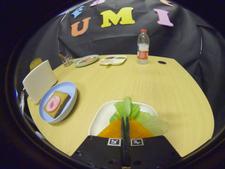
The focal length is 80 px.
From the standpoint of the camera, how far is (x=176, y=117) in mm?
111

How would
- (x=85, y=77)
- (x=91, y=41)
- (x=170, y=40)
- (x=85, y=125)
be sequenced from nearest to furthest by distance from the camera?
(x=85, y=125) → (x=85, y=77) → (x=170, y=40) → (x=91, y=41)

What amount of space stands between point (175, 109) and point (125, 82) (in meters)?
0.201

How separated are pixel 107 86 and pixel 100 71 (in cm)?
17.0

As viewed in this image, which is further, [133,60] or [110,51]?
[110,51]

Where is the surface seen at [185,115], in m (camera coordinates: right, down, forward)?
(0.177, 0.092, 0.103)

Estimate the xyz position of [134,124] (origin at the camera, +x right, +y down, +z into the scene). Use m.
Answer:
(0.031, 0.074, 0.102)

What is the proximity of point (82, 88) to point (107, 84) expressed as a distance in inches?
4.31

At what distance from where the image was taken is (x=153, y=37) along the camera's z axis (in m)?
0.490

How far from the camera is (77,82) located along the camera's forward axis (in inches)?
13.73

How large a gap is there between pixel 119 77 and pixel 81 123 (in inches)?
9.43

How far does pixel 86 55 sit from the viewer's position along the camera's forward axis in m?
0.856

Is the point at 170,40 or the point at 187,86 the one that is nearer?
the point at 187,86

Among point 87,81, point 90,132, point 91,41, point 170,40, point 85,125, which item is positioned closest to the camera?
point 90,132

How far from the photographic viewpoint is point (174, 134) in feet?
0.257

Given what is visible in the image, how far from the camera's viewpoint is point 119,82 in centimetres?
28.3

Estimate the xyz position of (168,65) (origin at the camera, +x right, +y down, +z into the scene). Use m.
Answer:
(0.343, -0.144, 0.362)

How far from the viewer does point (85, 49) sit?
31.60 inches

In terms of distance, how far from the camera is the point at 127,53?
2.306ft

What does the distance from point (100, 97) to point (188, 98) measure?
286 mm

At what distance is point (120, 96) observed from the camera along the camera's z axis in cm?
21.7

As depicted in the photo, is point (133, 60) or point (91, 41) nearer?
point (133, 60)

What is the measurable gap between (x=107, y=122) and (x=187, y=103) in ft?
0.748
